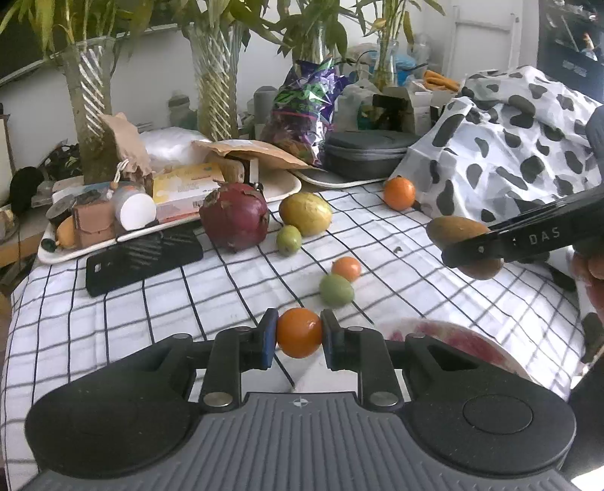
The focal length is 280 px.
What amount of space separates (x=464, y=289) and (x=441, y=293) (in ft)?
0.113

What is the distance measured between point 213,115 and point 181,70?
53.2cm

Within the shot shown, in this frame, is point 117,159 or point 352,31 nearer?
point 117,159

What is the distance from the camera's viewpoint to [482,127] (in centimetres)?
42.7

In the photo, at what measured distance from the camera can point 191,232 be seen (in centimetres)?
33.0

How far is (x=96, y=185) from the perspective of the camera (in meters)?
0.368

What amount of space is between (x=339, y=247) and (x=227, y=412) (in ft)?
0.951

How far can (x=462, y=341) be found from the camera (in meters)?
0.195

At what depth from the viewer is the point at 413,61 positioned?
3.099ft

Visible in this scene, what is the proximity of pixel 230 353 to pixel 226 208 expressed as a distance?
22.1 cm

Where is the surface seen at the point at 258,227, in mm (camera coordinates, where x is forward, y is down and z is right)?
(302, -26, -45)

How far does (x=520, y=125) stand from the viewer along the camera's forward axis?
44.5 cm

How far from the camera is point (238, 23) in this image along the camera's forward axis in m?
0.344

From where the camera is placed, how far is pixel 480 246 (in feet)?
0.492

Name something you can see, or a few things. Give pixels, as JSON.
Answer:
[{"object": "plate", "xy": [453, 340]}]

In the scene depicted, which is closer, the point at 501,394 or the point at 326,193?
the point at 501,394

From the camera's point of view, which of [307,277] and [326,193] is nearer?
[307,277]

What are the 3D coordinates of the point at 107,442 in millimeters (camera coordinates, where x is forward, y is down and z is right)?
(38, 40, -40)
